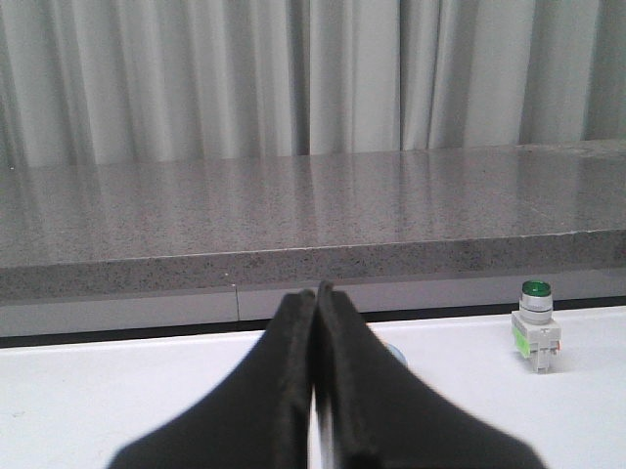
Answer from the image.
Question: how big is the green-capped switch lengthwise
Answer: 8.3cm.

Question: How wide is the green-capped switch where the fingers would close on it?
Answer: 4.0cm.

